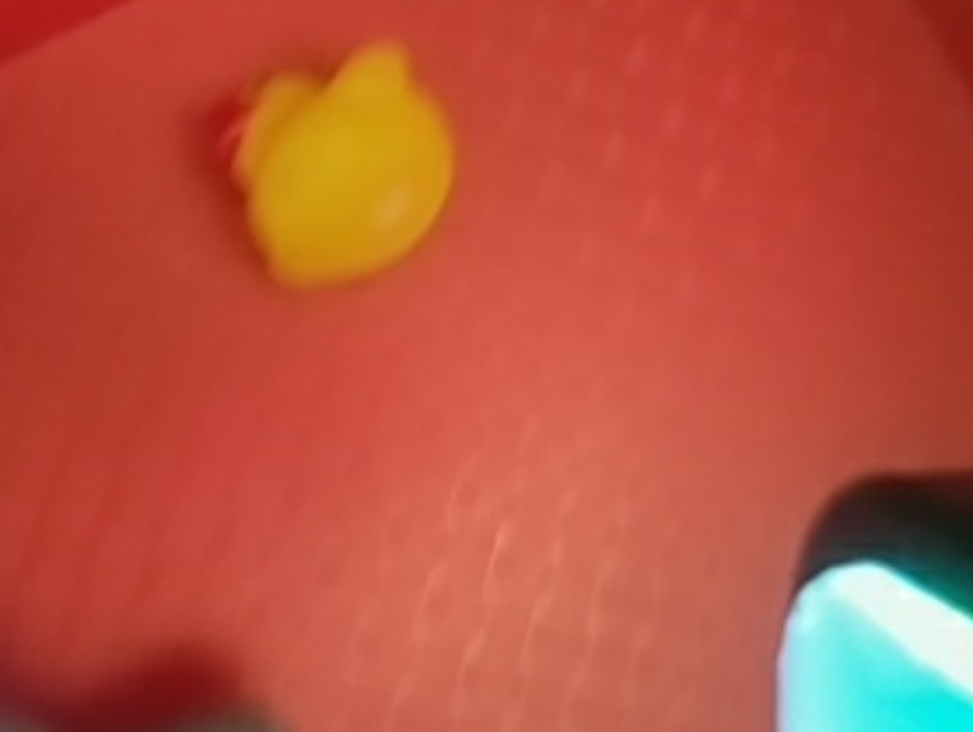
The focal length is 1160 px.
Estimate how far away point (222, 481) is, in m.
0.164
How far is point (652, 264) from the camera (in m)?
0.177
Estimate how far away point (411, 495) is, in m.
0.167
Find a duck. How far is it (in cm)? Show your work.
Position in the image: (337, 169)
Endpoints: (242, 202), (448, 133)
Apparent size = √((448 - 242)² + (202 - 133)²) = 217 px
True size ≈ 3.0 cm
Distance from the camera = focal length × true size / apparent size = 1160 × 3.0 / 217 = 16.0 cm
